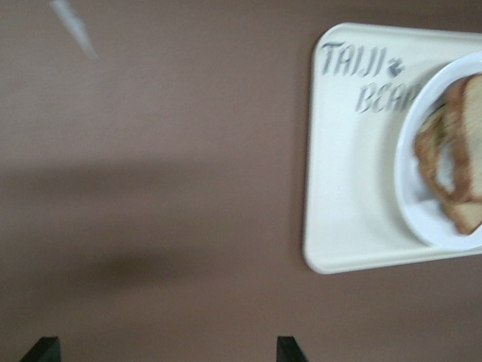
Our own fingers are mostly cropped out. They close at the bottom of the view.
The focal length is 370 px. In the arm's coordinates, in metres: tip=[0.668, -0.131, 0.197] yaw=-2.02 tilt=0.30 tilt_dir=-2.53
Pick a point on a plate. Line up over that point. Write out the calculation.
Plate: at (421, 212)
Where the gripper would land: (128, 226)
Offset right in the picture ≈ 0.354 m
Offset up in the picture ≈ -0.017 m (as if seen from straight overhead; perspective puts the point's pixel above the landing spot)
Picture right, in the arm's axes = (cos(yaw), sin(yaw)) = (cos(-2.02), sin(-2.02)) = (-0.434, -0.901)
Picture up, in the arm's axes = (-sin(yaw), cos(yaw)) = (0.901, -0.434)
Move = offset right × picture right + offset up × picture up = 0.354 × (-0.434, -0.901) + (-0.017) × (0.901, -0.434) = (-0.169, -0.312) m
New position = tip + move = (0.668, -0.131) + (-0.169, -0.312) = (0.499, -0.443) m
Length of the move = √((-0.169)² + (-0.312)²) = 0.355 m
Already lined up (within 0.02 m)? 0.355 ≥ 0.02, so no
